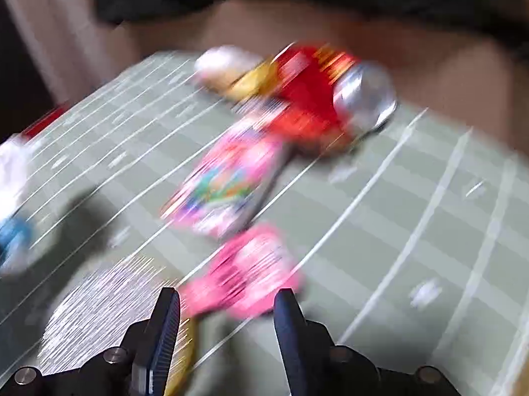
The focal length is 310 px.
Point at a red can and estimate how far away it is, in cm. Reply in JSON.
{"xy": [326, 98], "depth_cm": 23.0}
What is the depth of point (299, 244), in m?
0.18
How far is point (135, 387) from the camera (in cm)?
6.5
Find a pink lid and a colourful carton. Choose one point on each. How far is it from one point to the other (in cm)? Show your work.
Pink lid: pixel (247, 268), depth ~ 16.3 cm
Colourful carton: pixel (227, 183), depth ~ 19.9 cm
Gap in the image plane ~ 5.0 cm
Depth gap = 19.9 - 16.3 = 3.6 cm
Straight-line distance = sqrt(gap in the image plane**2 + depth gap**2) = sqrt(5.0**2 + 3.6**2) = 6.2 cm
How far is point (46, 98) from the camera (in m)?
1.79
